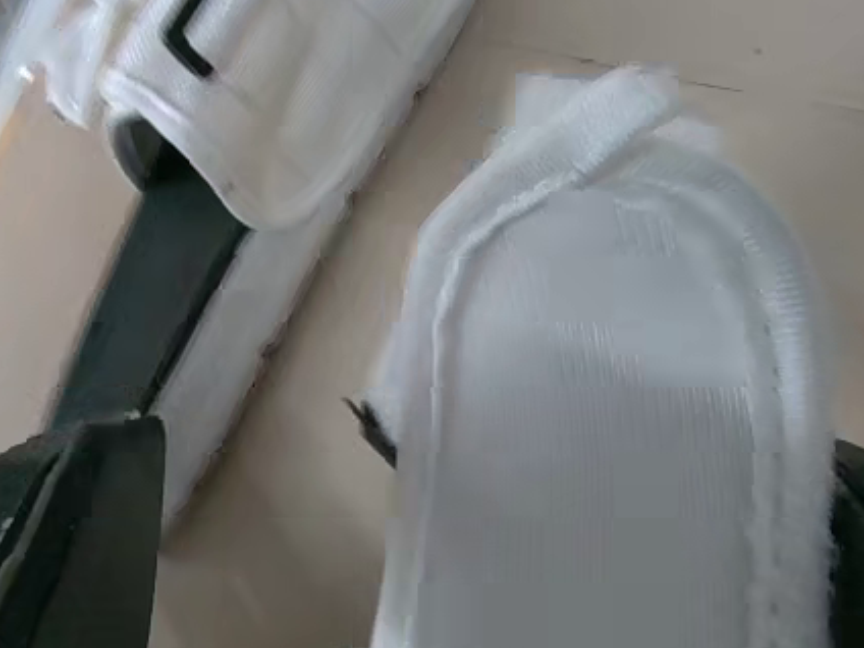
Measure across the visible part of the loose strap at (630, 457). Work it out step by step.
True span ≈ 4.8 cm
Endpoints: (397, 452), (833, 462)
Span in pixels = √((833 − 397)² + (462 − 452)²) = 436 px
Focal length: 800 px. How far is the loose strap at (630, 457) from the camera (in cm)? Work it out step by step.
Distance = focal length × true span ÷ span in pixels = 800 × 4.8 ÷ 436 = 8.8 cm
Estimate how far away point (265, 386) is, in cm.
24.7
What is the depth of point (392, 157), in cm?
24.1
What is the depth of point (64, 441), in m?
0.079
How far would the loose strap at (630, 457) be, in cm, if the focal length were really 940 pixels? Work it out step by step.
Distance = focal length × true span ÷ span in pixels = 940 × 4.8 ÷ 436 = 10.3 cm
